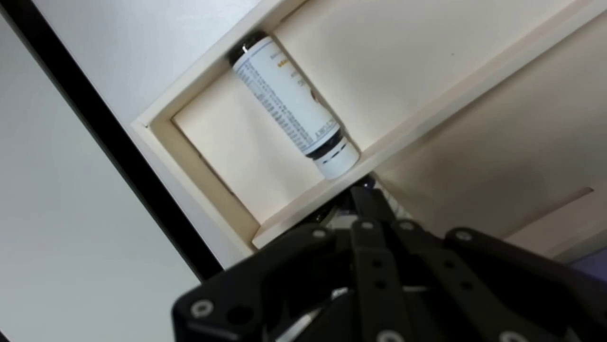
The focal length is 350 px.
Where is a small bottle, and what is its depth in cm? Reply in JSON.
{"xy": [262, 65], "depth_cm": 16.4}
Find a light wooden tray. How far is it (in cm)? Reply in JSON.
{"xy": [399, 58], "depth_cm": 18.1}
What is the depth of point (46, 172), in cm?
21.9
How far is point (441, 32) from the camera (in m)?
0.18
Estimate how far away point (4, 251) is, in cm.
23.8
